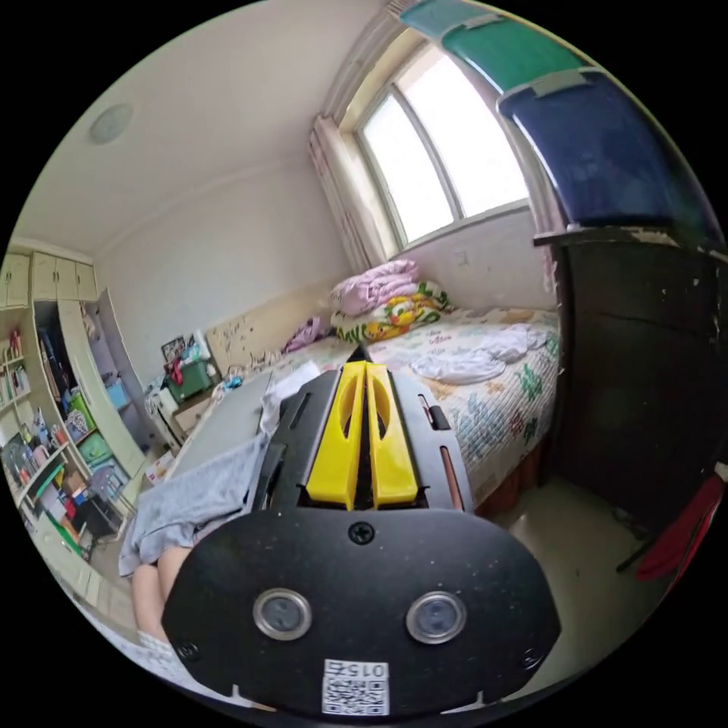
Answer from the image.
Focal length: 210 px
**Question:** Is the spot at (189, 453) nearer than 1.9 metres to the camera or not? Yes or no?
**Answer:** Yes.

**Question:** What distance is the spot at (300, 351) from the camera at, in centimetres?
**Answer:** 223.4 centimetres.

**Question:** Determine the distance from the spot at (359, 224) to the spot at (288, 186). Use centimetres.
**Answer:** 143.5 centimetres.

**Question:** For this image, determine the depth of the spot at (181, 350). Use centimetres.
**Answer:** 217.0 centimetres.

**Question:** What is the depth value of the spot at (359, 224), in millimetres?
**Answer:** 2041 millimetres.

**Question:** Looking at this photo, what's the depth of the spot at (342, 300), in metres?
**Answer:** 1.811 metres.

